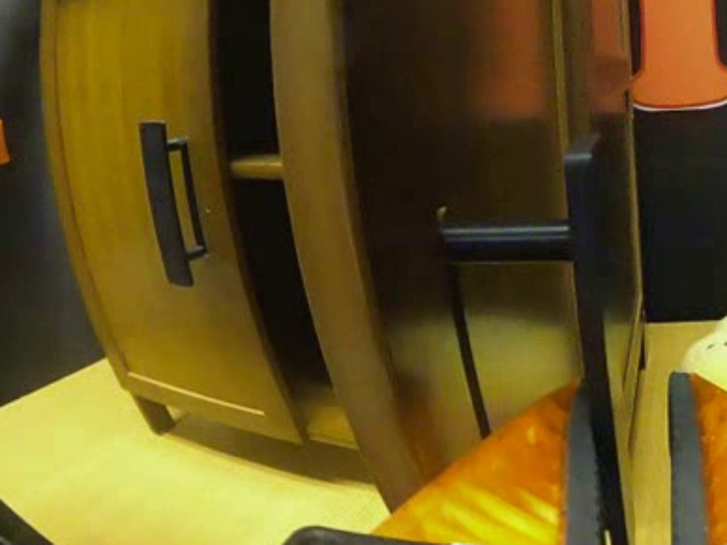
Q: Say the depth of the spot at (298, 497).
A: 60.9 centimetres
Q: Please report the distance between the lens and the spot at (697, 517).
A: 7.8 centimetres
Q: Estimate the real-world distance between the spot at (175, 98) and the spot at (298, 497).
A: 44.5 centimetres
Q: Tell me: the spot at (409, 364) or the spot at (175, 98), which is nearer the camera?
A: The spot at (409, 364)
